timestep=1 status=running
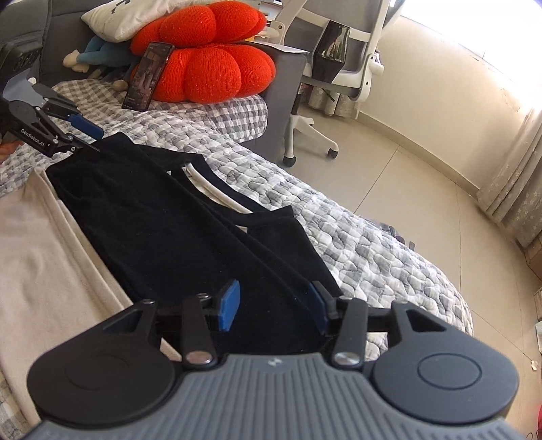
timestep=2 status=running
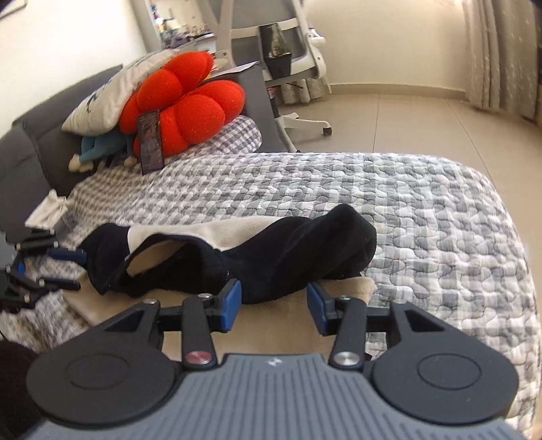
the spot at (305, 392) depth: 4.4 cm
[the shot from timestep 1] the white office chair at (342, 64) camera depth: 83.5 cm
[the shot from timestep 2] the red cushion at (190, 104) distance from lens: 57.9 cm
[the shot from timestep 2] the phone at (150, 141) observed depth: 56.5 cm
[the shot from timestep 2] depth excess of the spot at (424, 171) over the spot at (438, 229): 7.6 cm
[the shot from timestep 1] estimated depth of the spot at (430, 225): 115.1 cm
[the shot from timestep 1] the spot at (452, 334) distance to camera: 5.5 cm
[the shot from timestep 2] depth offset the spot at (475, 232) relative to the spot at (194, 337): 15.7 cm
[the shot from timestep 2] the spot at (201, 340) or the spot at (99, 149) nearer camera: the spot at (201, 340)
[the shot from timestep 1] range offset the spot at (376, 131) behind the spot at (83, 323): 176.9 cm
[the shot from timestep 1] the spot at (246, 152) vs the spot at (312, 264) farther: the spot at (246, 152)
